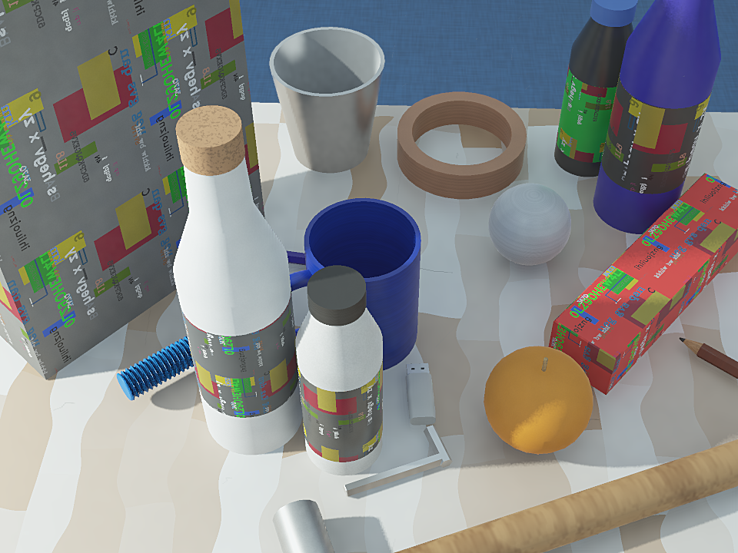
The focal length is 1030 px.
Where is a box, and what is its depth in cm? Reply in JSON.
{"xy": [649, 283], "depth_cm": 66.1}
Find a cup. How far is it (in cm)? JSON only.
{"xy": [328, 117], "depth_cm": 73.8}
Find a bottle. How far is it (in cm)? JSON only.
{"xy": [340, 373], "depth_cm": 53.7}
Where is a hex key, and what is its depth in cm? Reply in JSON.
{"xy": [407, 468], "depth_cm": 60.6}
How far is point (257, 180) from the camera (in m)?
0.71
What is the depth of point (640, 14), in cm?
208.3
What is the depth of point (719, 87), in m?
1.92
